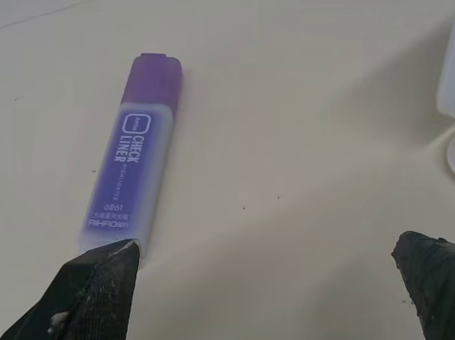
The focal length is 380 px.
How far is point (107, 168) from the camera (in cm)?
15.9
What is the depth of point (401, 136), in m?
0.19
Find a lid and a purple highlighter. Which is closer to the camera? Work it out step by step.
Lid: pixel (155, 79), depth ≈ 18.6 cm
Purple highlighter: pixel (122, 205), depth ≈ 15.0 cm
Compare the depths: 15.0 < 18.6
Closer: purple highlighter
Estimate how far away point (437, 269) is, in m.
0.08
